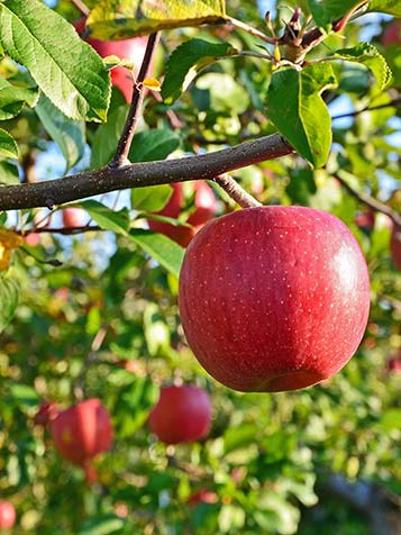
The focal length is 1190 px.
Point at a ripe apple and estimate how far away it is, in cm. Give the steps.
Location: (273, 298)
Edges: (185, 334), (363, 257)
Apparent size = sqrt((363 - 185)**2 + (334 - 257)**2) = 194 px
Real size ~ 9.4 cm
Distance from the camera = focal length * real size / apparent size = 1190 * 9.4 / 194 = 57.7 cm
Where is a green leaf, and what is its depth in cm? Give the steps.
Location: (302, 109)
Edges: (294, 69), (315, 166)
Apparent size = sqrt((315 - 294)**2 + (166 - 69)**2) = 99 px
Real size ~ 4.4 cm
Distance from the camera = focal length * real size / apparent size = 1190 * 4.4 / 99 = 52.9 cm
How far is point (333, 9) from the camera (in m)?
0.52
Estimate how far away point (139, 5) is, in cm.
53.6
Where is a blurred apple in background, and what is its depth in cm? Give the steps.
Location: (122, 53)
Edges: (83, 18), (135, 75)
Apparent size = sqrt((135 - 83)**2 + (75 - 18)**2) = 77 px
Real size ~ 5.3 cm
Distance from the camera = focal length * real size / apparent size = 1190 * 5.3 / 77 = 81.9 cm
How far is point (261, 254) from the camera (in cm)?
57.2
